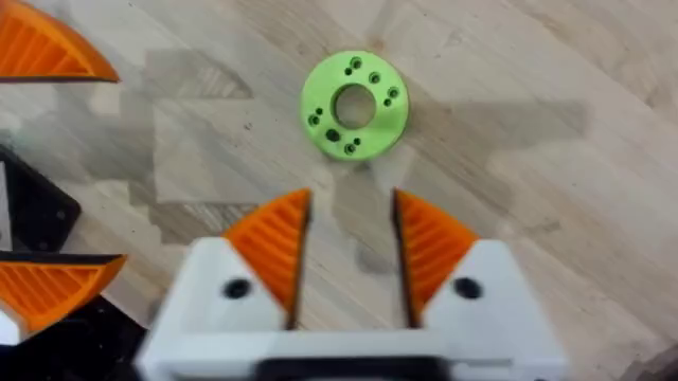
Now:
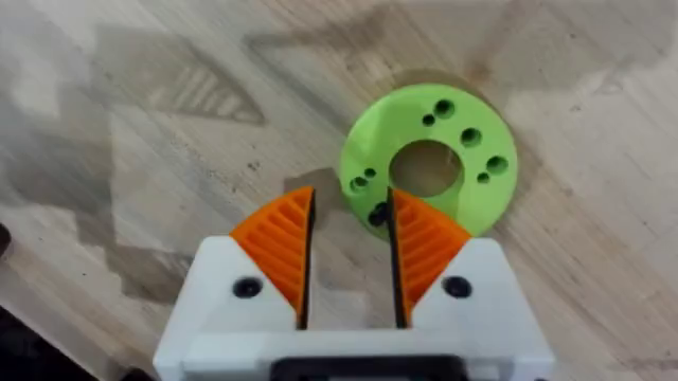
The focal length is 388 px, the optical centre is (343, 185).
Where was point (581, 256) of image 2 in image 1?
[467, 154]
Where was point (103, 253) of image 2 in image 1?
[147, 211]
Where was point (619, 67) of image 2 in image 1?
[455, 28]
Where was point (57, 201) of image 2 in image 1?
[116, 175]
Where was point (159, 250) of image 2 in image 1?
[188, 201]
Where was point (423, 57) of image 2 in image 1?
[342, 40]
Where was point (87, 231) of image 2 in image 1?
[136, 195]
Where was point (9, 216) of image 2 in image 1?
[80, 193]
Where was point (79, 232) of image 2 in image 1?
[131, 197]
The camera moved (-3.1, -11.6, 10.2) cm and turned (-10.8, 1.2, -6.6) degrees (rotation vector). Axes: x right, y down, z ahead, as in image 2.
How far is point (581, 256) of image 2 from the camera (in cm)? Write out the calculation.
Match in image 1: (467, 154)
Lens distortion: small
Corrected for the turn = (467, 154) rotated by (10.8, -1.2, 6.6) degrees = (469, 94)
Parallax in y = 94 − 256 = -162 px
Pixels from centre = 94 − 185 = -91 px
Depth = (focal length × move down − pixels from centre × move ahead) ÷ parallax = (388 × (-11.6) − (-91) × 10.2) ÷ (-162) = (-4500.8 − (-928.2)) ÷ (-162) = -3572.6 ÷ (-162) = 22.1 cm
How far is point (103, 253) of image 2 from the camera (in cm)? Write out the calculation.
Match in image 1: (147, 211)
Lens distortion: small
Corrected for the turn = (147, 211) rotated by (10.8, -1.2, 6.6) degrees = (137, 114)
Parallax in y = 114 − 253 = -139 px
Pixels from centre = 114 − 185 = -71 px
Depth = (focal length × move down − pixels from centre × move ahead) ÷ parallax = (388 × (-11.6) − (-71) × 10.2) ÷ (-139) = (-4500.8 − (-724.2)) ÷ (-139) = -3776.6 ÷ (-139) = 27.2 cm
